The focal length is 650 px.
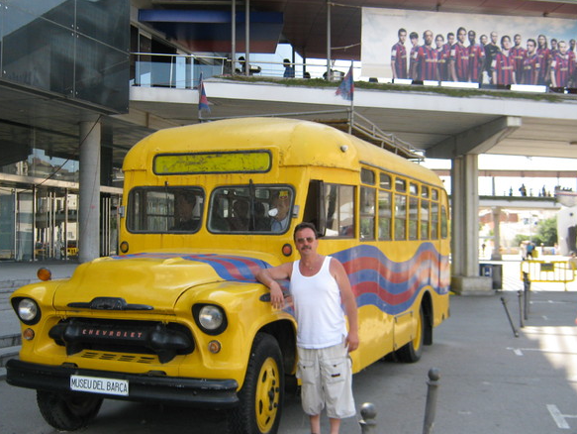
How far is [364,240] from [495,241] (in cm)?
5592

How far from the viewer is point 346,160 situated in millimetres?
6627

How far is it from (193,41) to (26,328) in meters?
20.1

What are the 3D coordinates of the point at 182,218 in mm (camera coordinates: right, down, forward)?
(-1081, 15, 6627)

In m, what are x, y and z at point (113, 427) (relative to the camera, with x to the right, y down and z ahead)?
(-1.65, 1.98, 6.08)

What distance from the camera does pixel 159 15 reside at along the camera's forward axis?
844 inches

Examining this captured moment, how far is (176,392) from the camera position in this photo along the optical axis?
4.70m

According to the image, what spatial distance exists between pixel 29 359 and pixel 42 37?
37.6 ft

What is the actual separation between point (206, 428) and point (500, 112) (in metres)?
16.5

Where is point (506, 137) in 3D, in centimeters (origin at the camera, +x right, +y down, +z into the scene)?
(701, -257, 2125)

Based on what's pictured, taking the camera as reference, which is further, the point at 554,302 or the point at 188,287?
the point at 554,302

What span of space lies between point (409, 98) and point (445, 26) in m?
3.27

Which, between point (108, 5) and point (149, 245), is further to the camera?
point (108, 5)

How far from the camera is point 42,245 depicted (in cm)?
2110

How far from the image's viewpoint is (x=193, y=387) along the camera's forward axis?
4.68 metres

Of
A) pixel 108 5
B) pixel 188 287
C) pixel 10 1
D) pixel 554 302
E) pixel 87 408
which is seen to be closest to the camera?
pixel 188 287

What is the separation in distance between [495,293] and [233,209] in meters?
19.4

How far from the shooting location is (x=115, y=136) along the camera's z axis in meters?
22.5

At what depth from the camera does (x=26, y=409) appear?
6695mm

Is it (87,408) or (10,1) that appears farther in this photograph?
(10,1)

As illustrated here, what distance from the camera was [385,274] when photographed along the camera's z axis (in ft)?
26.2

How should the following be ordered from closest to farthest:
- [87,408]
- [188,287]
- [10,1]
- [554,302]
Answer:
[188,287] < [87,408] < [10,1] < [554,302]

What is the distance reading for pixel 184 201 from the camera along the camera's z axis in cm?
662
